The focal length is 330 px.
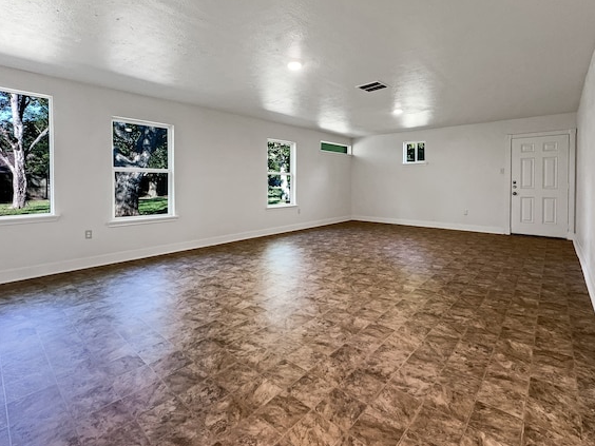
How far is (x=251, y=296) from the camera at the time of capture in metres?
3.31

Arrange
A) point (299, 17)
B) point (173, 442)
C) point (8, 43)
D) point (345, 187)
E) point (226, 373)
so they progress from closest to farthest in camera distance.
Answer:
point (173, 442), point (226, 373), point (299, 17), point (8, 43), point (345, 187)

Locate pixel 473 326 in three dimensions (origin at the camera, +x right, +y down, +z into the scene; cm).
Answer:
(138, 81, 252)

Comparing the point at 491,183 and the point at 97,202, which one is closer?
the point at 97,202

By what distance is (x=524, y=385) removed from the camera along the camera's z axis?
176cm

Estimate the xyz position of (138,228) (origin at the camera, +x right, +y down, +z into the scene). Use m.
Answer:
(-2.42, 0.08, 5.15)

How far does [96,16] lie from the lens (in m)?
2.71

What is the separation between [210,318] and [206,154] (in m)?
3.80

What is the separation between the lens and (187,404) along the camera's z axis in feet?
5.55

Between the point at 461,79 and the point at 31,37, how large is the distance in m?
4.66

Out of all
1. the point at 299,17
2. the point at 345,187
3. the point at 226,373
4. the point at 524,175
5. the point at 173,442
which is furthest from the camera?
the point at 345,187

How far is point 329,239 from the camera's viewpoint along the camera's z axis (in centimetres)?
649

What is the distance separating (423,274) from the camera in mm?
3973

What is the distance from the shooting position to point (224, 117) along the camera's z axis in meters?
6.12

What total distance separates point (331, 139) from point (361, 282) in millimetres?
5718

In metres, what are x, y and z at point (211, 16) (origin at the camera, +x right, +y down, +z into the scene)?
(-0.69, -1.67, 2.70)

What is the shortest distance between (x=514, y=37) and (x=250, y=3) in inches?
95.1

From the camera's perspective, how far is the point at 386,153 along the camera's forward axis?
8.59m

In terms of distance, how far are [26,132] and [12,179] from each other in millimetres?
604

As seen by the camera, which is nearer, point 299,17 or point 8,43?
point 299,17

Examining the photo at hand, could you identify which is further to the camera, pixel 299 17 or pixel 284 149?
pixel 284 149

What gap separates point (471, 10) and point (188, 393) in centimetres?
331

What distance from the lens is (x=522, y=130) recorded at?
6.45 meters
